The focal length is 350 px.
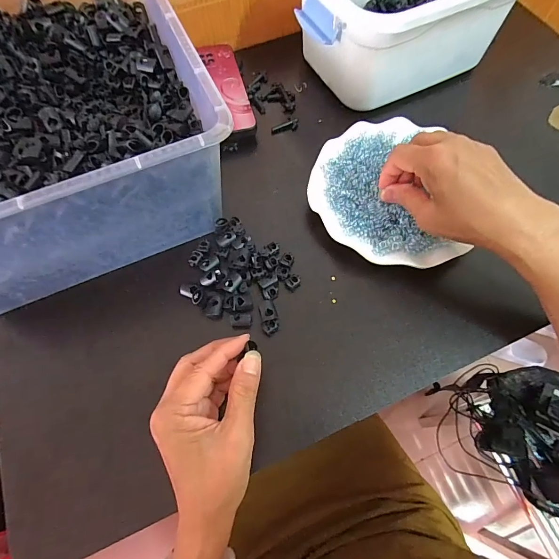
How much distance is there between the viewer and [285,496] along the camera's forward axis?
440mm

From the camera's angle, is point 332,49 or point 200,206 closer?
point 200,206

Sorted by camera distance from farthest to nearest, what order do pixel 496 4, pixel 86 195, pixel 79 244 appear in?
1. pixel 496 4
2. pixel 79 244
3. pixel 86 195

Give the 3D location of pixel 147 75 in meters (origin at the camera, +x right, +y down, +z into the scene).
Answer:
(-0.126, -0.194, 0.333)

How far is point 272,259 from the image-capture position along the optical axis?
355mm

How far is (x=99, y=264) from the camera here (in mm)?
338

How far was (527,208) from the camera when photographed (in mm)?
253

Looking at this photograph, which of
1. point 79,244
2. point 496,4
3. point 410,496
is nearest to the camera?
point 79,244

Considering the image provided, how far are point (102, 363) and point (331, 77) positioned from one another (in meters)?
0.42

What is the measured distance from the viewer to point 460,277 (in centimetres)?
36.4

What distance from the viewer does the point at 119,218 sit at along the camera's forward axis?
28.5 cm

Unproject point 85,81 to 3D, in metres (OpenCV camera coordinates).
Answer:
(-0.190, -0.194, 0.343)

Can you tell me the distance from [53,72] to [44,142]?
0.10 m

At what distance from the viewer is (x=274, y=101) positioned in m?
0.45

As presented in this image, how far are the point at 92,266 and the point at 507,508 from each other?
1069mm

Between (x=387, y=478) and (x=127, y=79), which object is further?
(x=387, y=478)

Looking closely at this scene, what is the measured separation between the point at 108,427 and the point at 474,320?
1.197 ft

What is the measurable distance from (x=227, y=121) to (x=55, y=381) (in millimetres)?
276

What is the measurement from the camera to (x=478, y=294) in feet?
1.17

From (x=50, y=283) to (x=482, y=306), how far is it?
1.378ft

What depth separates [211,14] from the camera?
1.470 ft

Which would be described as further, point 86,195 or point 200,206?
point 200,206

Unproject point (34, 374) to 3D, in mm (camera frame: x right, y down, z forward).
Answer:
(-223, 87, 320)
